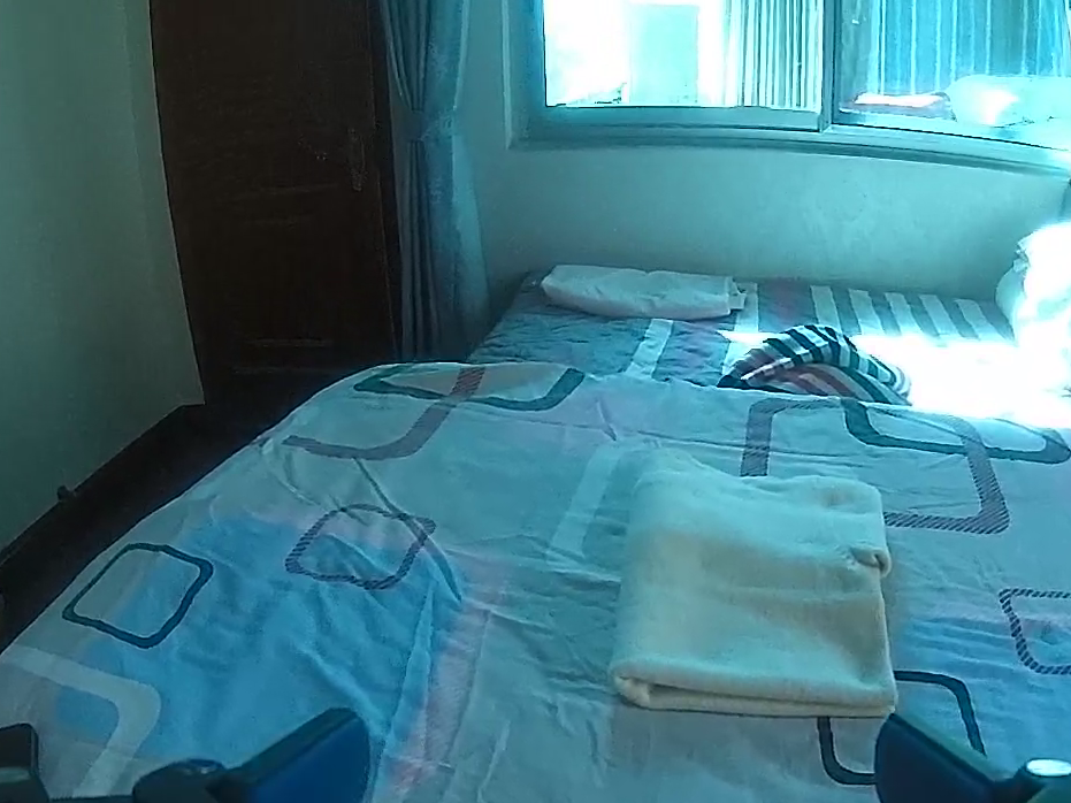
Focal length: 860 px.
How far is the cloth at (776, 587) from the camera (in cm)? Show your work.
Real span: about 18.4 cm
Edge pixels: (622, 577), (884, 595)
Apparent span = sqrt((884 - 622)^2 + (595 - 577)^2) = 263 px
Depth = focal length * real span / apparent span = 860 * 18.4 / 263 = 60.2 cm
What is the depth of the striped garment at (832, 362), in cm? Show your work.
Real span: about 27.4 cm
Edge pixels: (747, 353), (902, 370)
Apparent span = sqrt((902 - 747)^2 + (370 - 353)^2) = 156 px
Depth = focal length * real span / apparent span = 860 * 27.4 / 156 = 151.1 cm
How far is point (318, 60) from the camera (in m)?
2.140
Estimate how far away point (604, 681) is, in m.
0.550
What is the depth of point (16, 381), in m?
1.995
